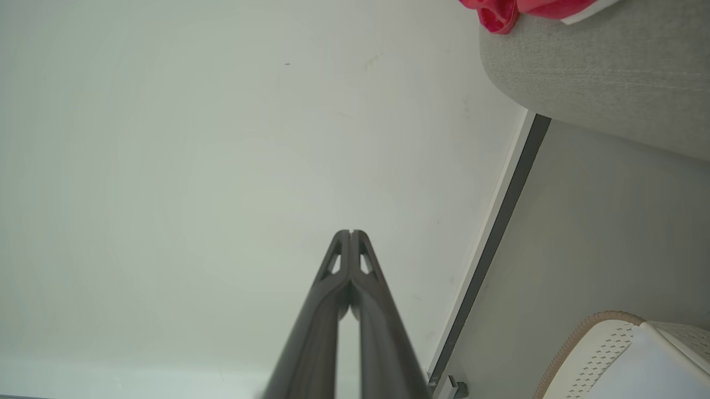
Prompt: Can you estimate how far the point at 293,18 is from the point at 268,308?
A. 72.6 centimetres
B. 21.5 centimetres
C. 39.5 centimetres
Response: A

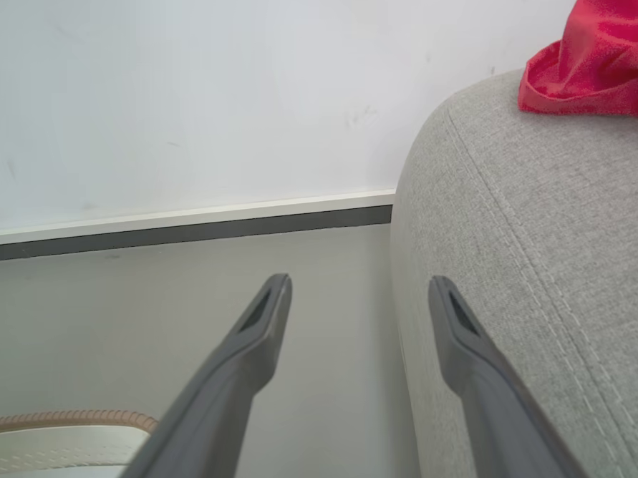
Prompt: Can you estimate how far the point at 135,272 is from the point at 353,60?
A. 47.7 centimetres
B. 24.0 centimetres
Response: A

